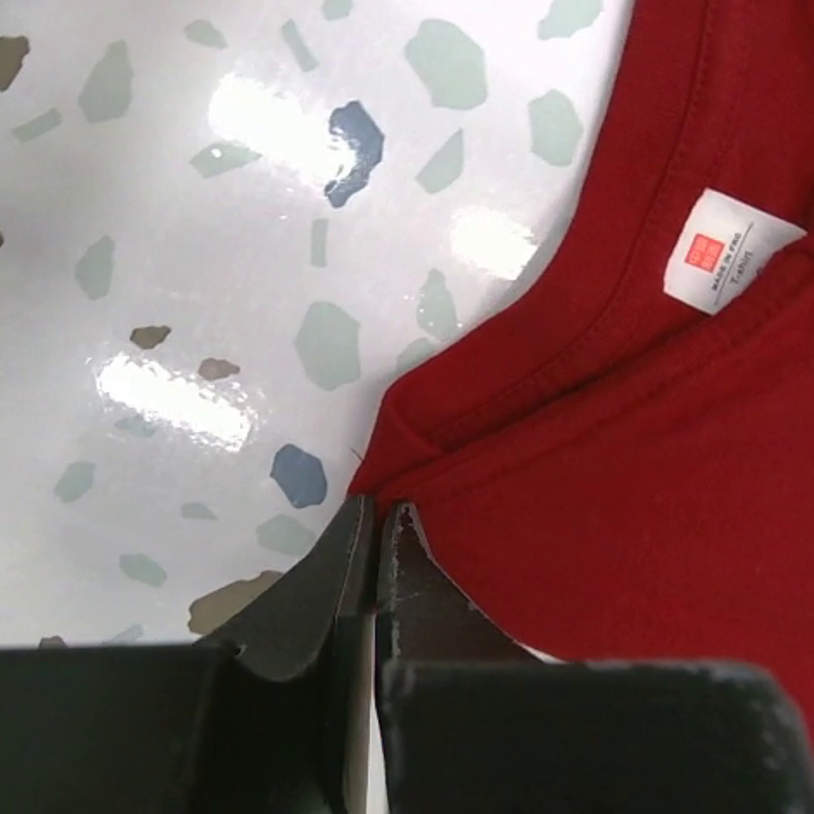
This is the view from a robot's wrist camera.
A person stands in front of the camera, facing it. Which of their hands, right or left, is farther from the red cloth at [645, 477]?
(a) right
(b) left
a
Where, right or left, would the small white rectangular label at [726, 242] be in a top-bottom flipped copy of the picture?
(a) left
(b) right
b
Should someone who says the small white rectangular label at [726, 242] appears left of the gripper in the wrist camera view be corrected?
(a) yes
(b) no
a
